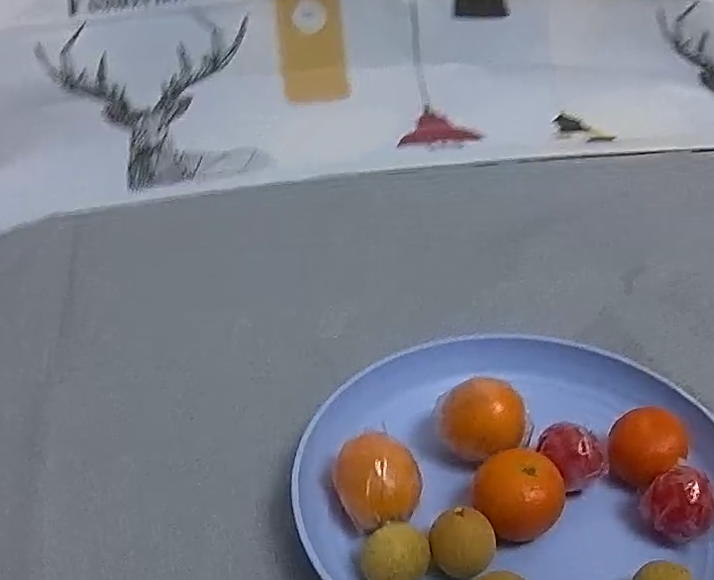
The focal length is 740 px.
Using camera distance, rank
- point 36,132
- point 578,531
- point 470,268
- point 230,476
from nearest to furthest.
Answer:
point 578,531
point 230,476
point 470,268
point 36,132

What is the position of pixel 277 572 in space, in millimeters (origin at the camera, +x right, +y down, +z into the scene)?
(-33, 113, 282)

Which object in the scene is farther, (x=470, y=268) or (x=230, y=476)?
(x=470, y=268)

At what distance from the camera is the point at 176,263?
50.0 cm

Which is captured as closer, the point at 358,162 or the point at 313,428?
the point at 313,428

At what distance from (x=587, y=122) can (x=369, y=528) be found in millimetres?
557

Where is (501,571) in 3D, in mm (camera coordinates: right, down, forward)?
(53, 102, 252)

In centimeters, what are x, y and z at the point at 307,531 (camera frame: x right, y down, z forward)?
(-2.0, 9.3, 27.5)

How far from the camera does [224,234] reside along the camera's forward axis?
0.533 meters

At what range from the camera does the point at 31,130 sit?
2.045 ft

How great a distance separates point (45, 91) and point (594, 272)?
1.629ft

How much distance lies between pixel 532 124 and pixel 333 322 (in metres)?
0.376

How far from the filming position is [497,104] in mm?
714

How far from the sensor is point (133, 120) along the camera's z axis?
65.4 cm

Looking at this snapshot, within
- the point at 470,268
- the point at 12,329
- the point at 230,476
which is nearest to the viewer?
the point at 230,476

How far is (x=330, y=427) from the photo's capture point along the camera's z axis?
0.329 metres

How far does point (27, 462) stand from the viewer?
337mm

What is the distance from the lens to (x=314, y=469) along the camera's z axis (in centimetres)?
30.9

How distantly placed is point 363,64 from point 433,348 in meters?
0.412

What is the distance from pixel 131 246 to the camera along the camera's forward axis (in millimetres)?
521

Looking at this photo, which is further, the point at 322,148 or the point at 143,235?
the point at 322,148

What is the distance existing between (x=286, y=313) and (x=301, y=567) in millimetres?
190

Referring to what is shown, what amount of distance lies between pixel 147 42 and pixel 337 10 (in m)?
0.181
